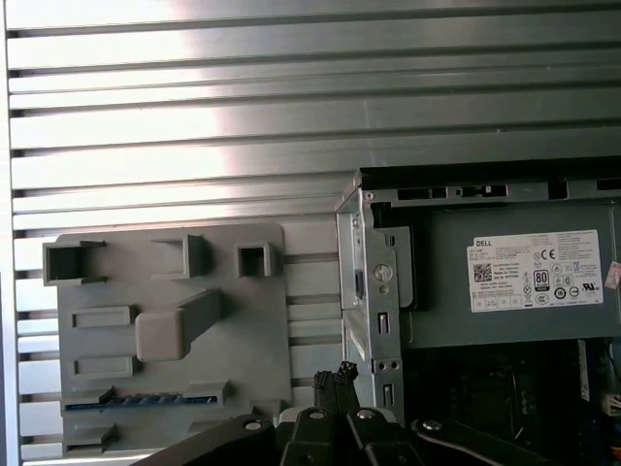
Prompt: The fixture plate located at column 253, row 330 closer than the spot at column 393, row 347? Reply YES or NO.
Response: NO.

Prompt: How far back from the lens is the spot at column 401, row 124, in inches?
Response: 15.0 in.

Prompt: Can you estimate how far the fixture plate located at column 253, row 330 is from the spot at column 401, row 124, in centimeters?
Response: 24.7 cm.

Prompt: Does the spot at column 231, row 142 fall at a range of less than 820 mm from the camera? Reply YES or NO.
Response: YES.

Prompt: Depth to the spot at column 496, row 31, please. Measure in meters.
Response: 0.383 m.

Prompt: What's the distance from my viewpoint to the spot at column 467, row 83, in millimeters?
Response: 382 mm.

